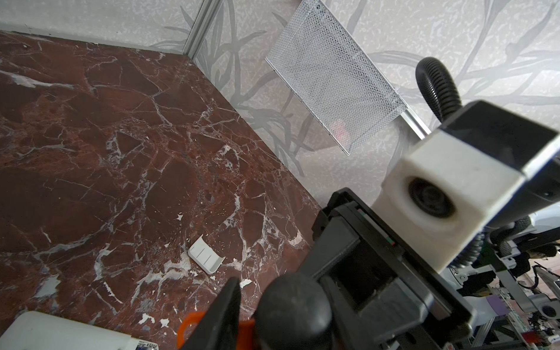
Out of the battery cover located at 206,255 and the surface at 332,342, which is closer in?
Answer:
Closer: the surface at 332,342
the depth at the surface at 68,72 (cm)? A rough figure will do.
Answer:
Depth: 36cm.
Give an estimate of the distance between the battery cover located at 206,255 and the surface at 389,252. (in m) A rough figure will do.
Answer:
Around 0.30m, point to point.
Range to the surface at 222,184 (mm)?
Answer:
The surface at 222,184 sits about 451mm away.
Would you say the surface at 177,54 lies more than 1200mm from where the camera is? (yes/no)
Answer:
No
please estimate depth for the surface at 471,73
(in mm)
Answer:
About 498mm from the camera.
